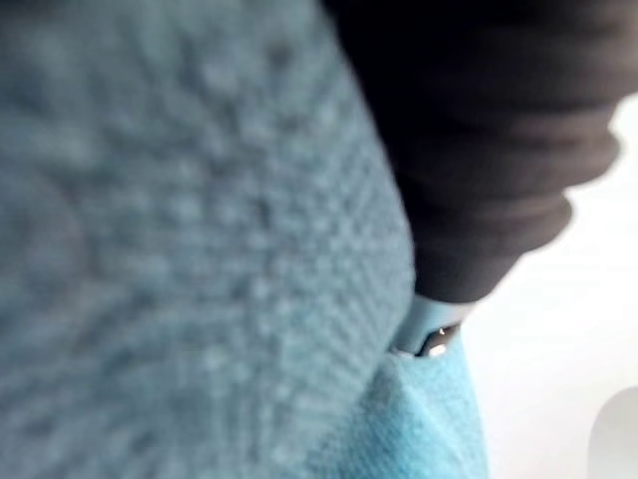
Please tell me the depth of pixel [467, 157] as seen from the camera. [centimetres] ~7.9 centimetres.
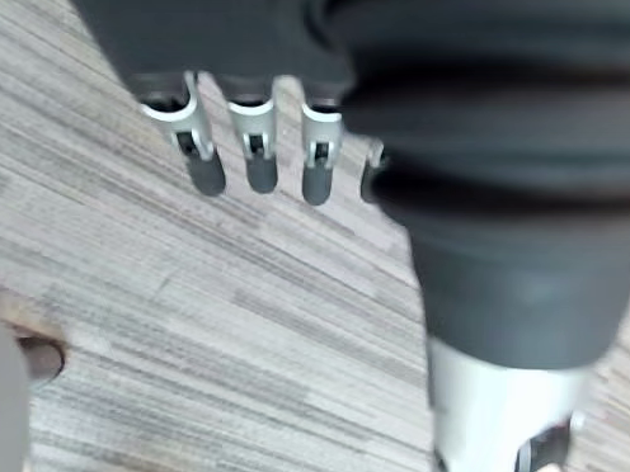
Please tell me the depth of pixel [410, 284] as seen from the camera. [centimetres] ~77.4 centimetres.
